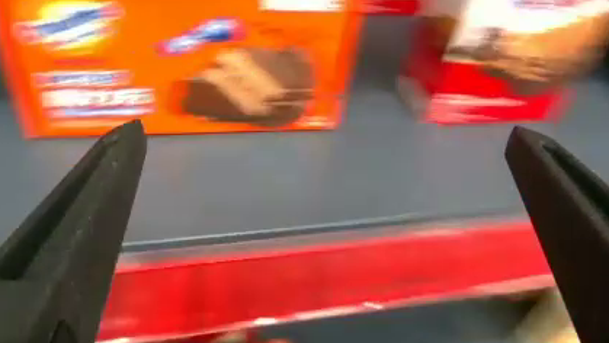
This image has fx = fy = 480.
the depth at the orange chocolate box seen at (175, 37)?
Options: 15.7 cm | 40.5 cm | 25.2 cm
25.2 cm
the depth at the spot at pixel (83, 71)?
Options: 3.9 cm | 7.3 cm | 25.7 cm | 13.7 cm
25.7 cm
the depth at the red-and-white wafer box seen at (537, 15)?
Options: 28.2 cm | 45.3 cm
28.2 cm
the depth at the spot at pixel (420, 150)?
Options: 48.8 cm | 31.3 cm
31.3 cm
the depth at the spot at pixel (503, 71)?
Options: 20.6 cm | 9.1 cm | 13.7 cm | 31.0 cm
31.0 cm
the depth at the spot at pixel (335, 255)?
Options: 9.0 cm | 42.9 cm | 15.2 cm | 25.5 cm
25.5 cm
